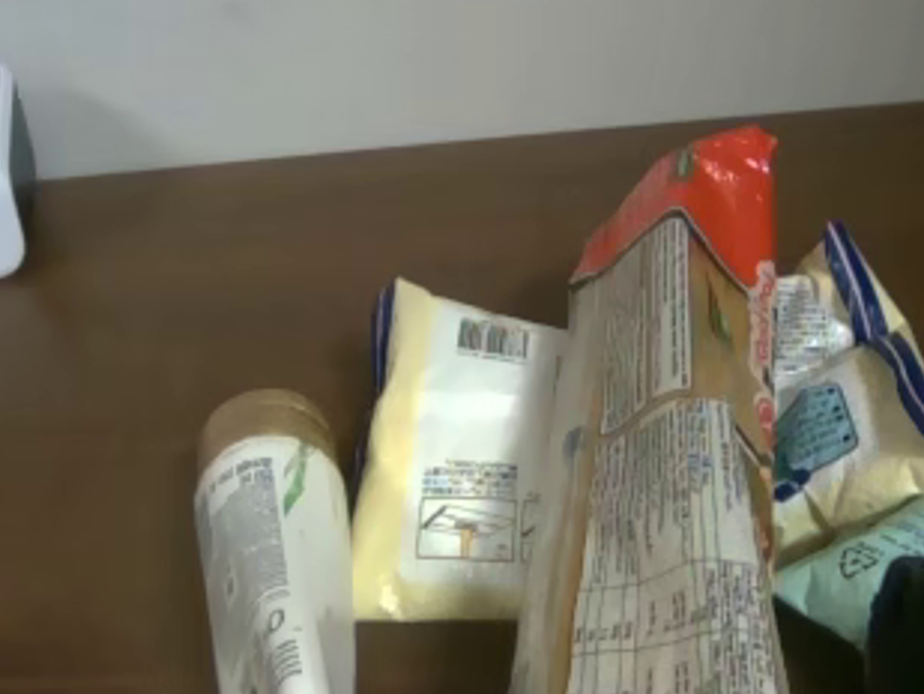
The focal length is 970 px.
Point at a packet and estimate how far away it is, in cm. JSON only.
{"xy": [464, 360], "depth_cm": 34.1}
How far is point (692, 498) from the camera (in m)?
0.228
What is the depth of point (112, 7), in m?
0.583
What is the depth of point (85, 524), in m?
0.354
